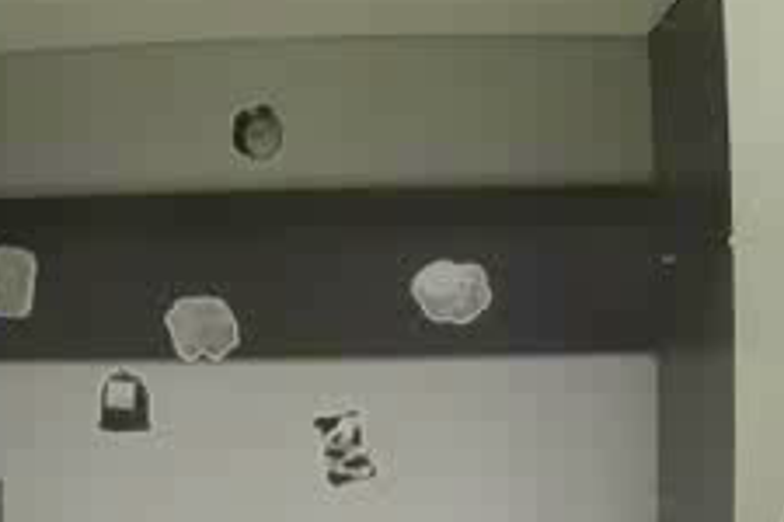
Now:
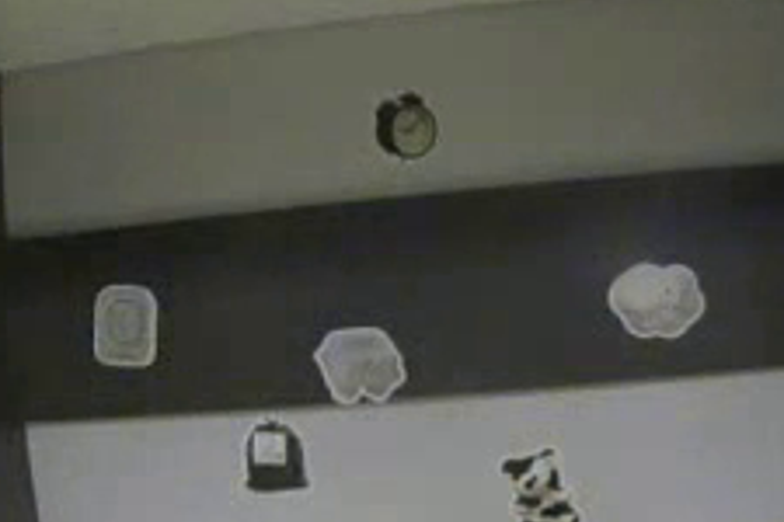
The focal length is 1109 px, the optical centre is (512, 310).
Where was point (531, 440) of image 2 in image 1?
[339, 401]
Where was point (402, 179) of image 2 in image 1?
[249, 176]
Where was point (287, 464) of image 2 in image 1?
[134, 409]
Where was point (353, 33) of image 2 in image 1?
[221, 51]
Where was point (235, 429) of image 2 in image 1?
[92, 376]
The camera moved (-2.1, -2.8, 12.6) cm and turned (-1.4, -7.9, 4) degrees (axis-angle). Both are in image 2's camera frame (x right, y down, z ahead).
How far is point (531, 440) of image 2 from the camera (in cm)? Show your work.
In image 1: (339, 401)
Lens distortion: too large to triangulate
Depth by eye ≈ 63.8 cm
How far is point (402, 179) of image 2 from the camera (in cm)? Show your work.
In image 1: (249, 176)
Lens distortion: too large to triangulate
Depth by eye ≈ 64.1 cm
